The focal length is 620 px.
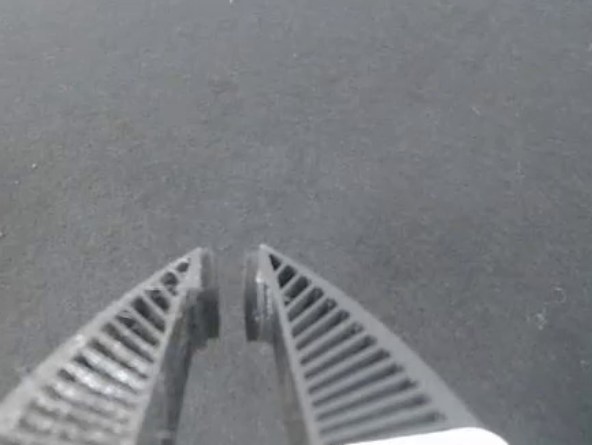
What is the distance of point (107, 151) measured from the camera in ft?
0.885

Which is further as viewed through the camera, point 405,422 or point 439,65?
point 439,65

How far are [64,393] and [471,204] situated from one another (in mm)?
152

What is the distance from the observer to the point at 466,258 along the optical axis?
203 millimetres

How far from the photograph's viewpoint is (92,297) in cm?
23.5

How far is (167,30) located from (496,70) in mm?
157

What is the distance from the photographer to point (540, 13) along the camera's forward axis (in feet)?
0.791

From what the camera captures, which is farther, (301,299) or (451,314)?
(451,314)

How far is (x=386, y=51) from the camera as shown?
9.97 inches

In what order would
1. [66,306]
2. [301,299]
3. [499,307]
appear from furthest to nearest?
[66,306], [499,307], [301,299]

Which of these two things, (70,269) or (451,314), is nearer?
(451,314)

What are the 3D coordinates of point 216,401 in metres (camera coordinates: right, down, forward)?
(-0.026, 0.057, 0.202)

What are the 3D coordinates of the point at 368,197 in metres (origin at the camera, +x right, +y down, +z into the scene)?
(0.026, -0.009, 0.223)

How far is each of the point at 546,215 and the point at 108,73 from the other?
0.677ft

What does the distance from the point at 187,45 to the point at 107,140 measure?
0.060m

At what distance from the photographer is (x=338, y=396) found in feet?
0.328

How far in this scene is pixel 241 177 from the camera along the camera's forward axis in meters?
0.243

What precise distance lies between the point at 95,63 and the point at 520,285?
0.728ft

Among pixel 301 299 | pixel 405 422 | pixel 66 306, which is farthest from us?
pixel 66 306

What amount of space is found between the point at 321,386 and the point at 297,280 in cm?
3.0

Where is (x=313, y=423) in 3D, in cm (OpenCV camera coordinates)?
(0.3, 3.0, 9.4)

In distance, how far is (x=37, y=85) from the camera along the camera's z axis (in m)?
0.305

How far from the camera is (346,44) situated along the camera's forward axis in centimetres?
26.1
